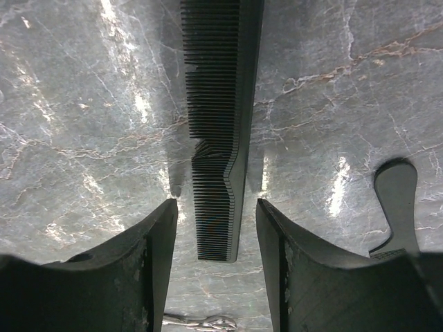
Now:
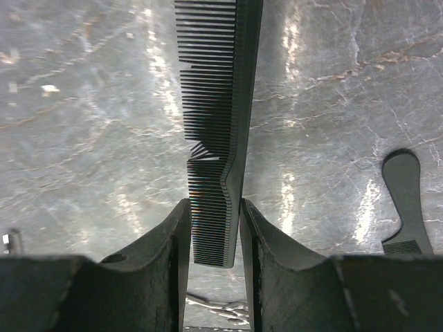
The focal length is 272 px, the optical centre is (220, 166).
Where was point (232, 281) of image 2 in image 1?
[207, 299]
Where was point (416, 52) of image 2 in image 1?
[425, 42]
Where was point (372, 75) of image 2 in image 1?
[368, 72]
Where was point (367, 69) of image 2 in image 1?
[362, 65]
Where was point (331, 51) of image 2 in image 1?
[317, 42]
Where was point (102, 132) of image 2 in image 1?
[20, 155]
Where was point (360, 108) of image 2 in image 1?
[352, 113]
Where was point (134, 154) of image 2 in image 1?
[69, 180]
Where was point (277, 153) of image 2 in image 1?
[250, 170]
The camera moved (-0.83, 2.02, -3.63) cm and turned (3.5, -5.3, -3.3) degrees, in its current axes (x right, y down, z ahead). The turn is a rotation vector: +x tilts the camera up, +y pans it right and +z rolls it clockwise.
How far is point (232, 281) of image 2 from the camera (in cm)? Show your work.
In image 1: (207, 299)
Lens distortion: small
With the camera's turn undone = (207, 299) rotated by (-3.5, 5.3, 3.3) degrees = (224, 320)
Shift in y = 320 - 281 = 39 px
Pixels from centre = 320 - 166 = 154 px
Depth = (focal length × move down - pixels from centre × move ahead) / shift = (272 × 2.02 - 154 × (-3.63)) / 39 = (549.44 - (-559.02)) / 39 = 1108.46 / 39 = 28.4 cm
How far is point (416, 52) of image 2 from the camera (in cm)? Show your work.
In image 1: (425, 42)
Lens distortion: small
With the camera's turn undone = (425, 42) rotated by (-3.5, 5.3, 3.3) degrees = (468, 66)
Shift in x = 468 - 416 = 52 px
Pixels from centre = 468 - 220 = 248 px
Depth = (focal length × move right - pixels from centre × move ahead) / shift = (272 × (-0.83) - 248 × (-3.63)) / 52 = (-225.76 - (-900.24)) / 52 = 674.48 / 52 = 13.0 cm
